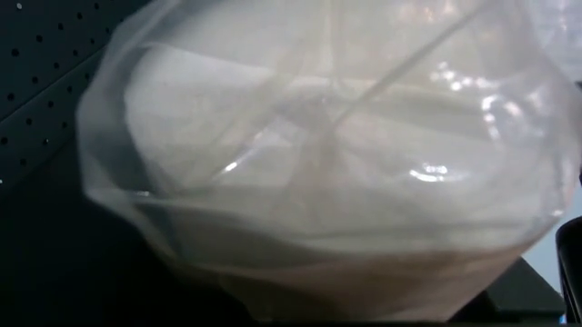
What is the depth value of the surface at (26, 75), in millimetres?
268 mm.
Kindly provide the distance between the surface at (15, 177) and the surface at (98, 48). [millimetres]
157 mm.
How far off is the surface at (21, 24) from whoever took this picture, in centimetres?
25.6 cm.
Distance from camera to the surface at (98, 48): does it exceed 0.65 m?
Nope.
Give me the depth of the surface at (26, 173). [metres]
0.279 m.
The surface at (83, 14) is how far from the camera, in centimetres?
30.7 cm.
